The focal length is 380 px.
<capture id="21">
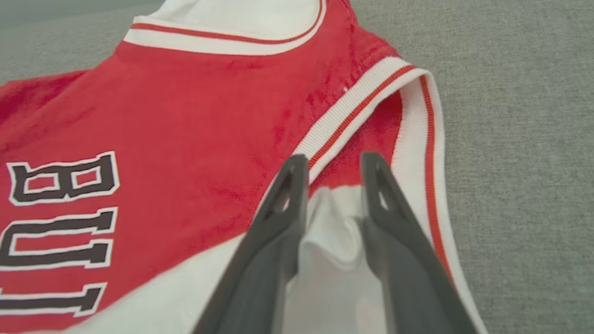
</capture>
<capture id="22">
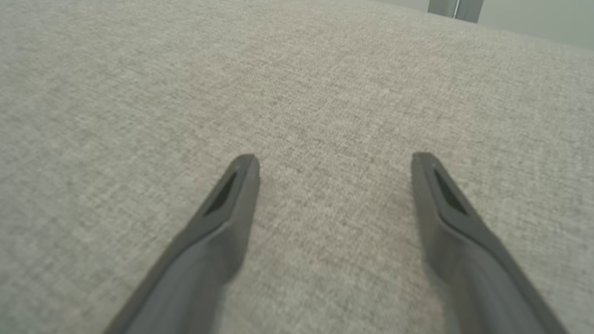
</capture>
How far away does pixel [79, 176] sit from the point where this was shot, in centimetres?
The photo places pixel [79, 176] at a depth of 10.9 centimetres.
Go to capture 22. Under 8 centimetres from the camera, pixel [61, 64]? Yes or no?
No
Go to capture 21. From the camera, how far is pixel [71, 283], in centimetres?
The camera sees pixel [71, 283] at a depth of 16.7 centimetres.
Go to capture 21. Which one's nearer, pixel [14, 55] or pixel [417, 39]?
Checking pixel [14, 55] against pixel [417, 39], the one with less depth is pixel [417, 39].
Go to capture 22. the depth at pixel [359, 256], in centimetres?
By my estimate, pixel [359, 256] is 8.9 centimetres from the camera.
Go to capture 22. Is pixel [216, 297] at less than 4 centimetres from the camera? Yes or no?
No
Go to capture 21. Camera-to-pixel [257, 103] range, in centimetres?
Relative to the camera, pixel [257, 103] sits at a depth of 19.4 centimetres.
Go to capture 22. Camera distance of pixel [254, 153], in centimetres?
The camera sees pixel [254, 153] at a depth of 11.4 centimetres.
